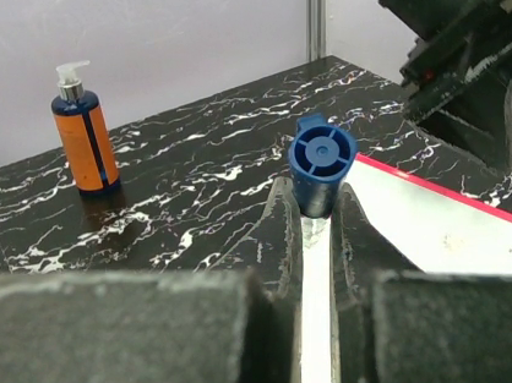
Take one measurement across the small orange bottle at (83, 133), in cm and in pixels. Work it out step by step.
Real size: about 17.8 cm
Edges: (64, 65), (100, 194)
Size in the image = sqrt((100 - 64)^2 + (194 - 65)^2) = 134 px
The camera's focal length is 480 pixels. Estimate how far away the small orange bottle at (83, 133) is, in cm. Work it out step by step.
Depth = focal length * real size / size in the image = 480 * 17.8 / 134 = 63.8 cm
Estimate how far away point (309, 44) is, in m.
1.067
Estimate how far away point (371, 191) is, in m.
0.377
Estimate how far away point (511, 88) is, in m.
0.272
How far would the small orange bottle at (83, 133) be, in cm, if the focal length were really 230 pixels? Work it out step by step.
Depth = focal length * real size / size in the image = 230 * 17.8 / 134 = 30.6 cm
